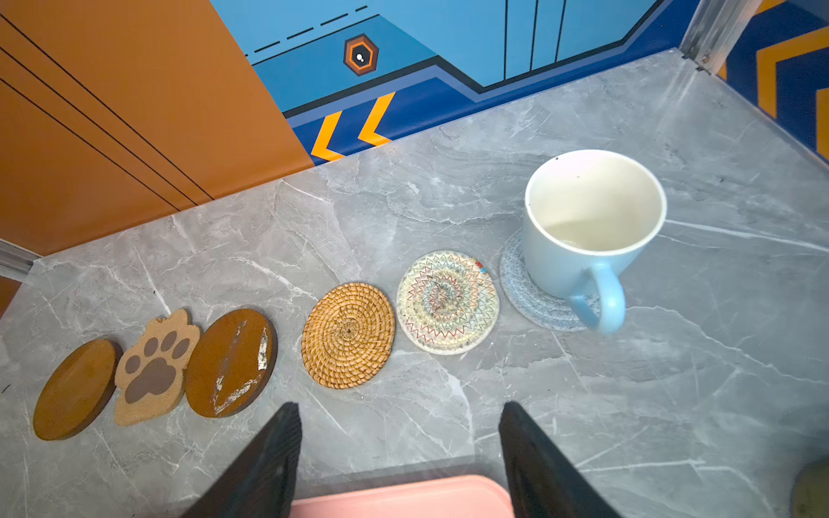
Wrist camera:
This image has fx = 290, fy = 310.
(1) What three-part shift, in the hand's frame, reaches the light blue cup, in inches? A rough figure will do.
Solution: Estimate: 6 inches right, 1 inch up and 7 inches forward.
